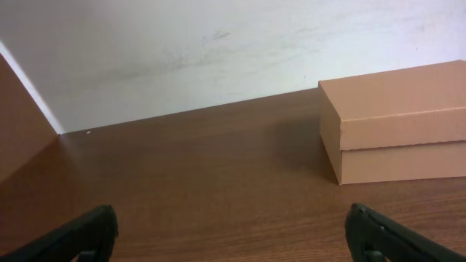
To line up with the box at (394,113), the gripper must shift right.
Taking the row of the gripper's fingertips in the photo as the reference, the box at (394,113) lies above it.
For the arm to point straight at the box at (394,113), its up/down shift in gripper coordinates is 0.022 m down.
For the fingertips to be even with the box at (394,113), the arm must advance 0.168 m.
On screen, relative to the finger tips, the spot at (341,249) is lower.
